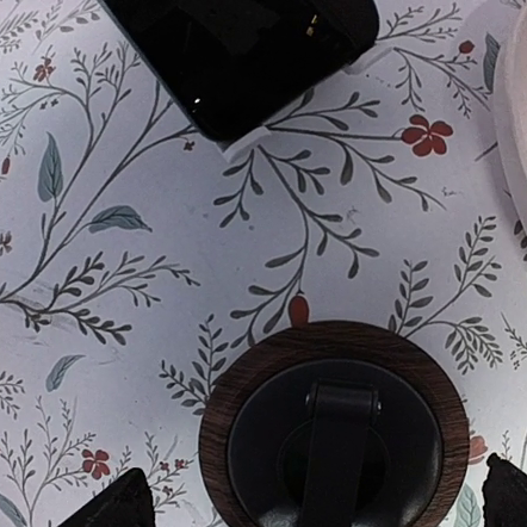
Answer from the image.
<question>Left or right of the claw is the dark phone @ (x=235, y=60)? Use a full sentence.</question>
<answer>Measured against the claw, the dark phone @ (x=235, y=60) lies left.</answer>
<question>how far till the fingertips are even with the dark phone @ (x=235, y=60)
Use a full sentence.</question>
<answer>The along-axis distance from the fingertips to the dark phone @ (x=235, y=60) works out to 5.4 cm.</answer>
